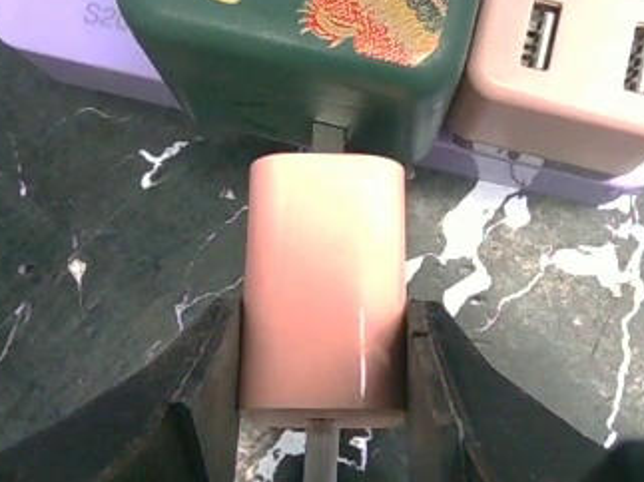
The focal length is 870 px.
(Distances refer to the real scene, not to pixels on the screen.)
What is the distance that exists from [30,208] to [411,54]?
13.3cm

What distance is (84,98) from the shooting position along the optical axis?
8.96 inches

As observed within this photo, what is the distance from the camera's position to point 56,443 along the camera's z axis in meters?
0.079

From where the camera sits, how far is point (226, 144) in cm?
22.4

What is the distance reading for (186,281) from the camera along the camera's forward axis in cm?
22.3

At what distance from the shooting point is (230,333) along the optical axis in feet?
0.419

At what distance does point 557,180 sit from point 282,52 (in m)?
0.090

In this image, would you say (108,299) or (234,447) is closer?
(234,447)

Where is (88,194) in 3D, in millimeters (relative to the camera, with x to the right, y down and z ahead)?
(-60, -12, 226)

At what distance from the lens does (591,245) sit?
0.708ft

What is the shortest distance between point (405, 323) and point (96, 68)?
0.329 ft

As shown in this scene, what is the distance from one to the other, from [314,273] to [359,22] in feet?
0.130

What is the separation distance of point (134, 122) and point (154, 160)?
11 millimetres

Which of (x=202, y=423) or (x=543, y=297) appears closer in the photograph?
(x=202, y=423)

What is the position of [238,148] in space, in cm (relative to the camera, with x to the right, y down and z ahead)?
(-2.1, -2.4, 22.4)

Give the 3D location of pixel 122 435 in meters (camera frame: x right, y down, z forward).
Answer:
(-0.019, 0.018, 0.084)

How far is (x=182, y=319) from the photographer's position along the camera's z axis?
8.74 inches

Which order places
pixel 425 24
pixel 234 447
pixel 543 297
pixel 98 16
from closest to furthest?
pixel 234 447
pixel 425 24
pixel 98 16
pixel 543 297

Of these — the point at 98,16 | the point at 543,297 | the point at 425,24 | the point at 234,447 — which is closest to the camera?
the point at 234,447

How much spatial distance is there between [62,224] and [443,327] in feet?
0.429

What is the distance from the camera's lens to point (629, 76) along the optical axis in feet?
0.473

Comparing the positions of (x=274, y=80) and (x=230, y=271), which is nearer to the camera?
(x=274, y=80)

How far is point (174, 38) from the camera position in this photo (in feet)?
0.441
